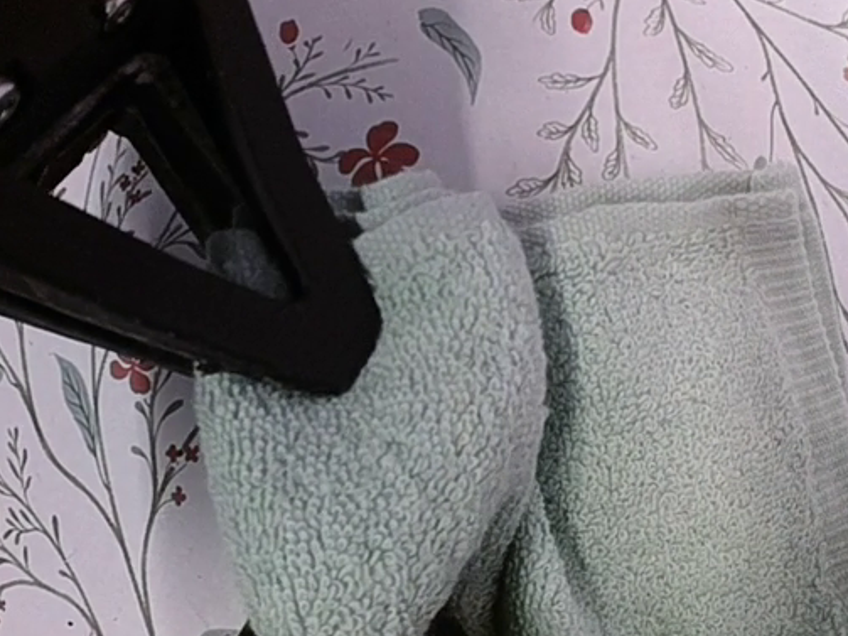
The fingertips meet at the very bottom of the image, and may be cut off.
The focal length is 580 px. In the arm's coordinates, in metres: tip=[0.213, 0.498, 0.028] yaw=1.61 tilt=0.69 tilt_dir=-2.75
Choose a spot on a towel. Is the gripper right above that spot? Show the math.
Towel: at (368, 501)
Spot straight below the gripper: (351, 614)
Gap right in the image ≈ 0.009 m
Gap up in the image ≈ 0.024 m
Image right, in the arm's axes = (cos(yaw), sin(yaw)) = (cos(1.61), sin(1.61)) = (-0.039, 0.999)
Image up, in the arm's axes = (-sin(yaw), cos(yaw)) = (-0.999, -0.039)
Move = gap right · image right + gap up · image up = 0.009 · (-0.039, 0.999) + 0.024 · (-0.999, -0.039) = (-0.024, 0.008) m
New position = tip + move = (0.213, 0.498) + (-0.024, 0.008) = (0.189, 0.506) m
Distance to move = √((-0.024)² + 0.008²) = 0.025 m
Lined up (within 0.02 m)? 0.025 ≥ 0.02, so no
